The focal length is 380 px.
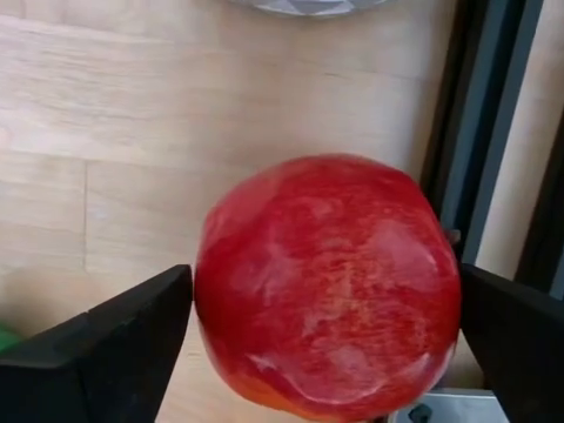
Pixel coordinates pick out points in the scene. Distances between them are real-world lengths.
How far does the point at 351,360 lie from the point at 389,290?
0.02m

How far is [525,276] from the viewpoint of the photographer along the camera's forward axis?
6.36 inches

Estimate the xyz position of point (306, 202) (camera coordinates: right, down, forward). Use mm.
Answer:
(6, -2, 87)

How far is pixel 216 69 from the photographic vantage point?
14.0cm

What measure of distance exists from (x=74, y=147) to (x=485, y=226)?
0.549ft

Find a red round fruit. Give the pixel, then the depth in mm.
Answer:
(328, 283), 83 mm

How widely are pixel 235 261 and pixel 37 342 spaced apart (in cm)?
4.0

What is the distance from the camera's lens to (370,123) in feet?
0.49

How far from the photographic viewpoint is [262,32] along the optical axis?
0.14 meters

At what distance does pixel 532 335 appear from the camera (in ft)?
0.24

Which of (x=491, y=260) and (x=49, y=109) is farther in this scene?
(x=491, y=260)

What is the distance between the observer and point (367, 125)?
0.15 m

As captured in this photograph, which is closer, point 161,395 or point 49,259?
point 161,395

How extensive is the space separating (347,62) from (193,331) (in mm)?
127

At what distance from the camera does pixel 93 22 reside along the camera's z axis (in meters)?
0.13

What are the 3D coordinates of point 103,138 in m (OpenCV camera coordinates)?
(-0.067, -0.027, 0.142)

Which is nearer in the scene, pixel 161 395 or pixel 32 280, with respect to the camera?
pixel 161 395

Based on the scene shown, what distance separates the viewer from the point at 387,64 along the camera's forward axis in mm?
144
